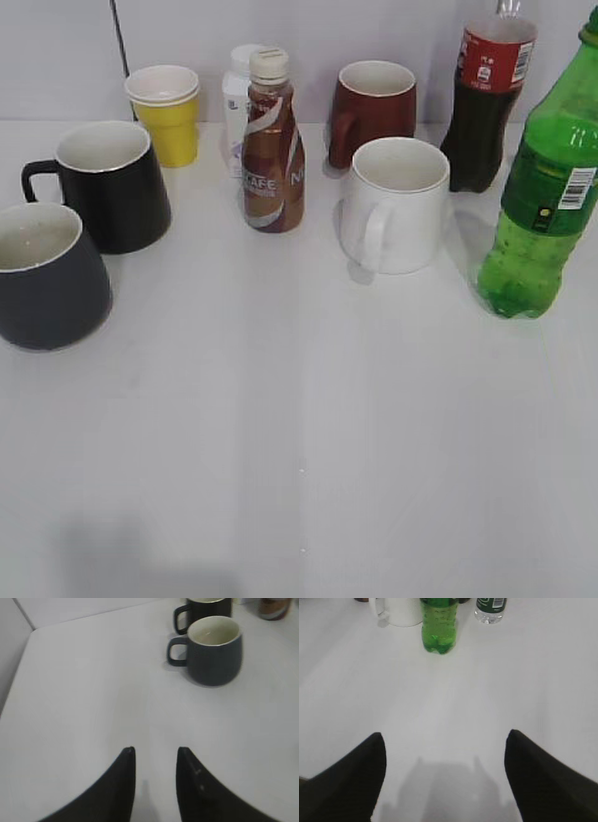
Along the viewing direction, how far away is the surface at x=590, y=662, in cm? 38.4 centimetres
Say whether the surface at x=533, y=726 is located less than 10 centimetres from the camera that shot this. No
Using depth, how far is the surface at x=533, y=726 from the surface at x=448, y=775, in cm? 13.2 centimetres
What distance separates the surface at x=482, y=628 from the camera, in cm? 43.0 centimetres
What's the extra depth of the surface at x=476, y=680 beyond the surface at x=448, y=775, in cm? 8.7 centimetres
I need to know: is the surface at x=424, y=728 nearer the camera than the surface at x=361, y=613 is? Yes
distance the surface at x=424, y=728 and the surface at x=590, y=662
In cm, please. 29.7 centimetres
